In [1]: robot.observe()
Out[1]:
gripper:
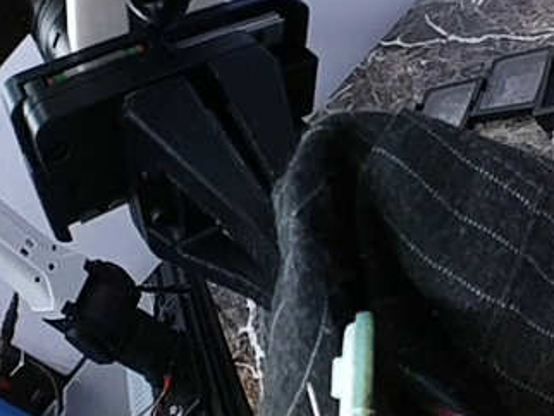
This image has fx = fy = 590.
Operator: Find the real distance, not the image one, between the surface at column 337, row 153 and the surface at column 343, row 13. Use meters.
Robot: 0.630
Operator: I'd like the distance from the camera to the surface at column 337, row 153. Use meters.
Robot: 0.128
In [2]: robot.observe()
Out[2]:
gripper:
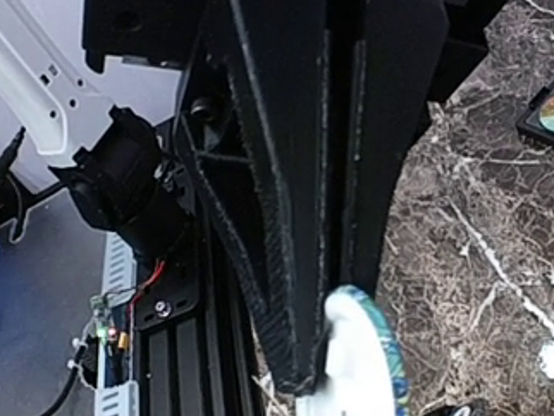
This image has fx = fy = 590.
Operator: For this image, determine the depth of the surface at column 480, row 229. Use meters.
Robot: 0.411
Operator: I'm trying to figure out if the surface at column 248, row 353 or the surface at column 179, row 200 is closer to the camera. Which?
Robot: surface at column 248, row 353
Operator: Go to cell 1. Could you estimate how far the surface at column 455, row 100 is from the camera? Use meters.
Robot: 0.502
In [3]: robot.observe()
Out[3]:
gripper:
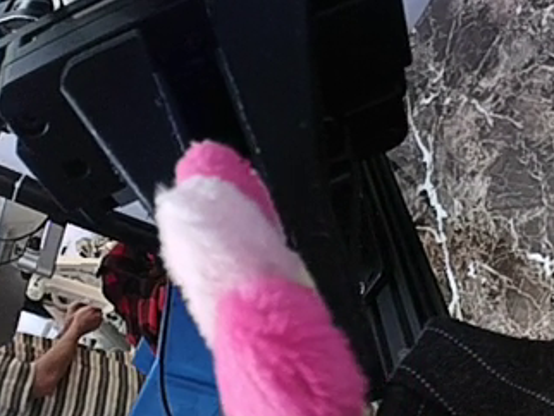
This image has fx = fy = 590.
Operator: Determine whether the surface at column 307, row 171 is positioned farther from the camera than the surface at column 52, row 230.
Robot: No
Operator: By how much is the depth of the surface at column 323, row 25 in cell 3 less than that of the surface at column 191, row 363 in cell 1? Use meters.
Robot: 0.445
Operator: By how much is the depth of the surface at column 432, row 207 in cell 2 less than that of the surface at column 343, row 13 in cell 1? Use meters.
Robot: 0.263
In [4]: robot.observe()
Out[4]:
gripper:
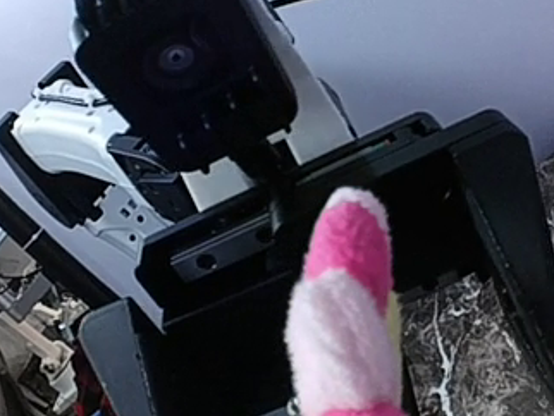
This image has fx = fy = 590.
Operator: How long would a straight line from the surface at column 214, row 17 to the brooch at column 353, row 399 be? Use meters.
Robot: 0.084
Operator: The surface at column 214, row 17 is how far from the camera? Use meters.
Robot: 0.117
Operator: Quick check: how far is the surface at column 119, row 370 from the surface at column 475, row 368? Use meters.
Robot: 0.444
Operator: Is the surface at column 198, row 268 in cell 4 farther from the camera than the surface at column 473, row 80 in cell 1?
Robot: No
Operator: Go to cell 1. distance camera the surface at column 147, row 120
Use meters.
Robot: 0.151
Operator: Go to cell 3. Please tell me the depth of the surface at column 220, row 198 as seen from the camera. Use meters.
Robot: 0.060
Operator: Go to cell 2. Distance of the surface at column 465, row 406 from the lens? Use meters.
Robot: 0.237
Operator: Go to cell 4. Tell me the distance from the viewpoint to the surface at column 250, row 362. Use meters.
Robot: 0.177
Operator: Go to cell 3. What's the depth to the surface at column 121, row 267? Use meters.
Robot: 0.904
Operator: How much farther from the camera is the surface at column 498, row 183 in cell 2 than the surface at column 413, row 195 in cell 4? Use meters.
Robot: 0.274
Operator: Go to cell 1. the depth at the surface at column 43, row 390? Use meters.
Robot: 0.826
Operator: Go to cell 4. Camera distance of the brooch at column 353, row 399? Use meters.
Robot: 0.062
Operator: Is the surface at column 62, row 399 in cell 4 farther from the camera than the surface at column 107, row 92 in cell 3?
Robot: Yes
